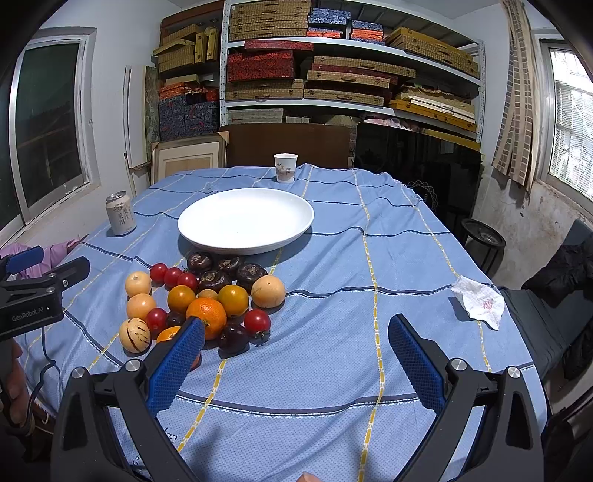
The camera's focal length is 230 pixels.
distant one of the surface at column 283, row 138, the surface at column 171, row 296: The surface at column 283, row 138
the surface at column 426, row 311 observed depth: 261 millimeters
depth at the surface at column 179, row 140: 1373 millimeters
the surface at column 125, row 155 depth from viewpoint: 1187 millimeters
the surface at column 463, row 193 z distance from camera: 1334 millimeters
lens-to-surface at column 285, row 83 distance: 1184 millimeters
